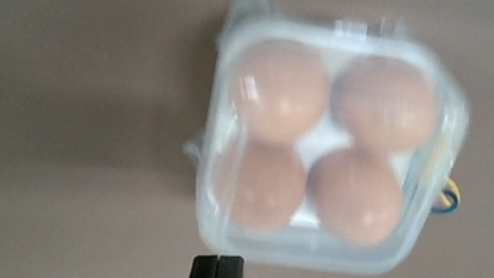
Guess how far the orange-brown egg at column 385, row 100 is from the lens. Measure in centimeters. 20.5
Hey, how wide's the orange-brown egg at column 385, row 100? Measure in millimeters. 37
